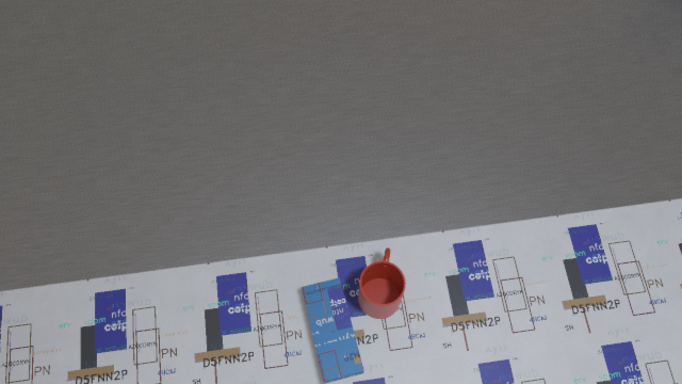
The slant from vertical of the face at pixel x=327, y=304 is 90 deg.
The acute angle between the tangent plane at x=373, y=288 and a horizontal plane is 0 deg.
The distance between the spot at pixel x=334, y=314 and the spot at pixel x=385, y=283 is 11.4 centimeters.
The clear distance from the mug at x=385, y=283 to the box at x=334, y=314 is 2.4 centimeters.
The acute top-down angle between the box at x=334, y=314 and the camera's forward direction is 14 deg.
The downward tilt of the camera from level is 68 deg.
